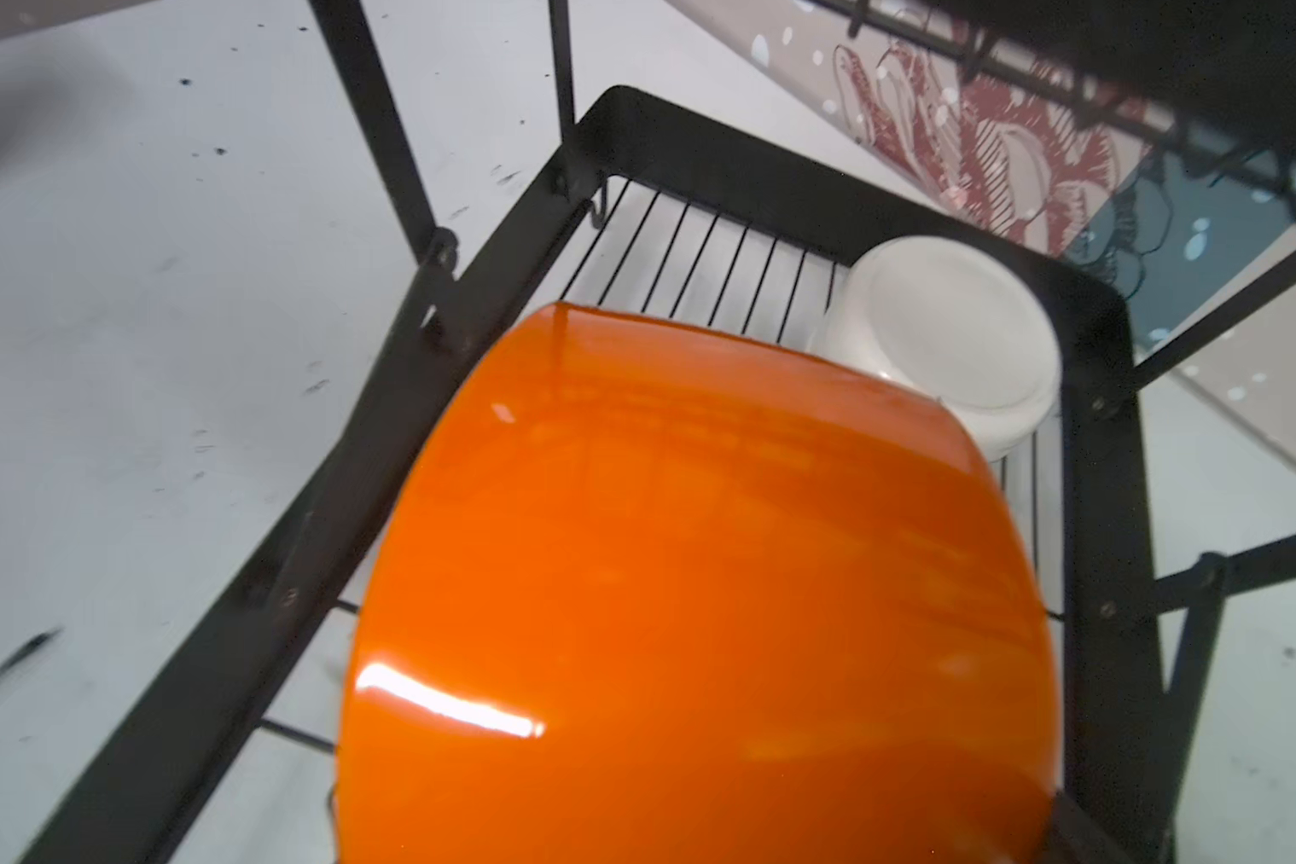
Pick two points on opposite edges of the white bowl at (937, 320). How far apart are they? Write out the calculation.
Real size ~ 9.9 cm
Edge pixels: (848, 272), (1054, 398)
Size in the image = sqrt((1054 - 848)**2 + (398 - 272)**2) = 241 px
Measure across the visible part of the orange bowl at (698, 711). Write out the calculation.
Real size ~ 7.5 cm
Edge pixels: (361, 622), (1044, 622)
Size in the image = 1044 - 361 = 683 px
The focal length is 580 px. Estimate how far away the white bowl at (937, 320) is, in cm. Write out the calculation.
Distance from the camera = focal length * real size / size in the image = 580 * 9.9 / 241 = 23.8 cm
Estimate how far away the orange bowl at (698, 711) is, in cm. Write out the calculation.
Distance from the camera = focal length * real size / size in the image = 580 * 7.5 / 683 = 6.4 cm
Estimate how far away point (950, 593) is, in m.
0.068
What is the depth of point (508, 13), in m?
0.414
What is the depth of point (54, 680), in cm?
19.6
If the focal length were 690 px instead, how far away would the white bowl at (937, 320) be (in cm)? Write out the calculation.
Distance from the camera = focal length * real size / size in the image = 690 * 9.9 / 241 = 28.3 cm
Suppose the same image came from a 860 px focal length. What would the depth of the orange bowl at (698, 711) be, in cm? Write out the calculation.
Distance from the camera = focal length * real size / size in the image = 860 * 7.5 / 683 = 9.4 cm
